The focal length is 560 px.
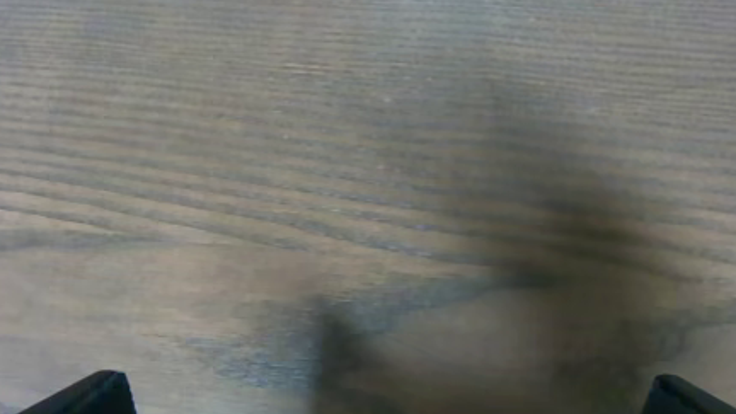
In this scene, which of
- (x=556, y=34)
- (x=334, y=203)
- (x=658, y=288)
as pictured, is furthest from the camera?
(x=556, y=34)

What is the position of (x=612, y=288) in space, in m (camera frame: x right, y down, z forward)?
(0.080, 0.027, 0.178)

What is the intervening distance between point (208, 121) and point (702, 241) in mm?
186

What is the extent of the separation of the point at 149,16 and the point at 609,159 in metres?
0.207

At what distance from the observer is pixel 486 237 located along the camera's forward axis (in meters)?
0.190

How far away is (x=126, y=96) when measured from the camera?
0.234 m

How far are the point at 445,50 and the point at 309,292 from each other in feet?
0.371

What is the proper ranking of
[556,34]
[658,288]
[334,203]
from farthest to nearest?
[556,34] > [334,203] > [658,288]

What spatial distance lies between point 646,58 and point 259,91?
155mm

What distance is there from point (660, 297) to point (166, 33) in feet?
0.735

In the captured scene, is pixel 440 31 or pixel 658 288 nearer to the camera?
pixel 658 288

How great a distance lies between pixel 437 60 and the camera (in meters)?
0.225

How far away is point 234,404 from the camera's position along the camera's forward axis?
0.576ft

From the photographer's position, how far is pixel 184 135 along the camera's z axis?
0.222 metres

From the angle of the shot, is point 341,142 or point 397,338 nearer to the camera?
point 397,338

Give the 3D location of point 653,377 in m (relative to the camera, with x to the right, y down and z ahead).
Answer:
(0.087, 0.052, 0.165)

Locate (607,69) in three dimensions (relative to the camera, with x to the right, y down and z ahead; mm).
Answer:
(94, -54, 214)

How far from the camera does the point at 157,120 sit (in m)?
0.227

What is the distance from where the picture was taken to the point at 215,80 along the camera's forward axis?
0.232 meters

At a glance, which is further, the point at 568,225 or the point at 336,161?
the point at 336,161

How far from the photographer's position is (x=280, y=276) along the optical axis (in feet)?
0.630

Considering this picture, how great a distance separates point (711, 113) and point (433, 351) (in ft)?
0.447

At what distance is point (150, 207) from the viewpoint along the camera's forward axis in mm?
210
